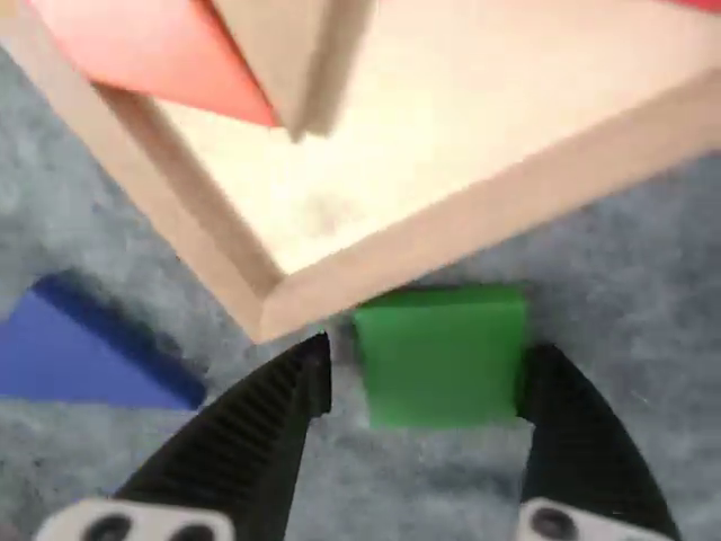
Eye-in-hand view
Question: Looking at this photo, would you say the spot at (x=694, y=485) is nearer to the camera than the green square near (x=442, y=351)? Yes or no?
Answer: No.

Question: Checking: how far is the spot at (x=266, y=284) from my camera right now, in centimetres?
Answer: 11.4 cm.

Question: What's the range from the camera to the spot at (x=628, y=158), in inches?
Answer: 3.6 in.

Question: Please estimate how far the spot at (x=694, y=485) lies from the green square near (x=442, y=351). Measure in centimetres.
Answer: 8.5 cm.

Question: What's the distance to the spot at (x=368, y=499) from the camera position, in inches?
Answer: 6.1 in.

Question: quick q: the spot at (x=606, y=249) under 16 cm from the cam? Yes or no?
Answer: Yes.

